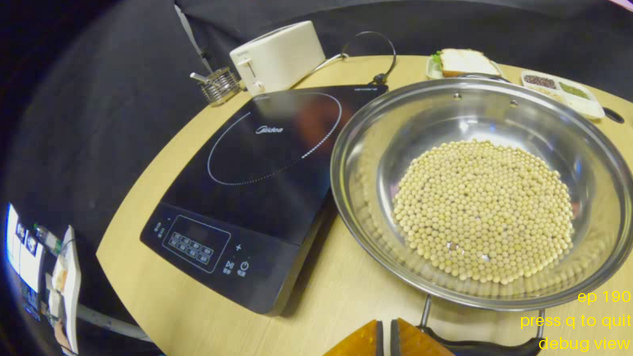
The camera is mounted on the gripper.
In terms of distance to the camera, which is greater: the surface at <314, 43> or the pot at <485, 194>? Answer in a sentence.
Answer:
Between the pot at <485, 194> and the surface at <314, 43>, the one that lies farther from the camera is the surface at <314, 43>.
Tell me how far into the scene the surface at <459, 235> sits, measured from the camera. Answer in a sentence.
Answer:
In this image, the depth of the surface at <459, 235> is roughly 189 mm.
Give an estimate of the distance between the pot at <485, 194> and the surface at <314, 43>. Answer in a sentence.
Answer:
The Euclidean distance from the pot at <485, 194> to the surface at <314, 43> measures 596 mm.
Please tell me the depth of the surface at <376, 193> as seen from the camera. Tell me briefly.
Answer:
The surface at <376, 193> sits 232 mm from the camera.
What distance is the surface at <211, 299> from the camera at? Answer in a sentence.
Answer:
The estimated depth of the surface at <211, 299> from the camera is 240 mm.
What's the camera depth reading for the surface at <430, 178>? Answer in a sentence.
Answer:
Looking through the camera, the surface at <430, 178> is about 240 mm away.
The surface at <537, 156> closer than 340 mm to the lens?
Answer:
Yes
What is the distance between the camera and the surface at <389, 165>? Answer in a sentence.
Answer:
In this image, the depth of the surface at <389, 165> is roughly 254 mm.
